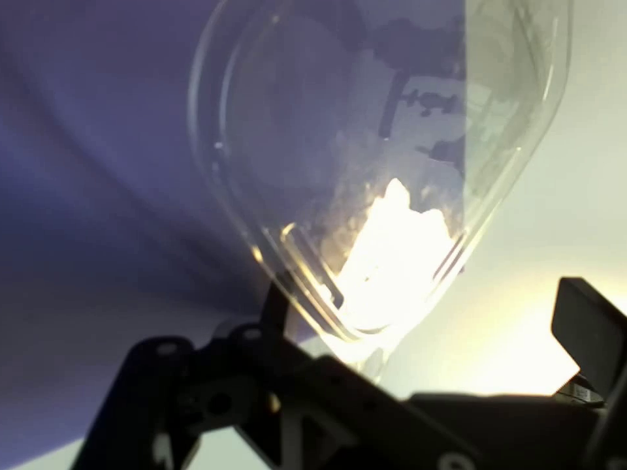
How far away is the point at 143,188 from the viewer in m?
0.134

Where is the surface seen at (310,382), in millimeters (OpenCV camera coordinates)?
(-1, 28, 91)

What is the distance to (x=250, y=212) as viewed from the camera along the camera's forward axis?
0.152 m

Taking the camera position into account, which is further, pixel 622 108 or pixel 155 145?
pixel 622 108

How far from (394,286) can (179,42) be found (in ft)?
0.391

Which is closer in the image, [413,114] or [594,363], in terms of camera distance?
[594,363]

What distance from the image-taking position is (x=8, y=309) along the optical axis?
122mm

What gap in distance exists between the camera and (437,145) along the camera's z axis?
192 mm

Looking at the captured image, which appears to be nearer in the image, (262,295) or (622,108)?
(262,295)

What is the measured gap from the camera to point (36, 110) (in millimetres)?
117

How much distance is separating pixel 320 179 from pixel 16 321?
96mm

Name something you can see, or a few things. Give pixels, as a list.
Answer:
- clear lid (343, 117)

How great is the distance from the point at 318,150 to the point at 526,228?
13.6 cm

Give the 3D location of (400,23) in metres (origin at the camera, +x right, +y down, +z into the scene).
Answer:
(0.031, -0.075, 0.169)

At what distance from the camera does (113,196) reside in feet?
0.427

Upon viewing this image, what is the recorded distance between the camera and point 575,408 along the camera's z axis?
9.2cm

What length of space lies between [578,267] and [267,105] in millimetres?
224

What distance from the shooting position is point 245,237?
0.153 metres
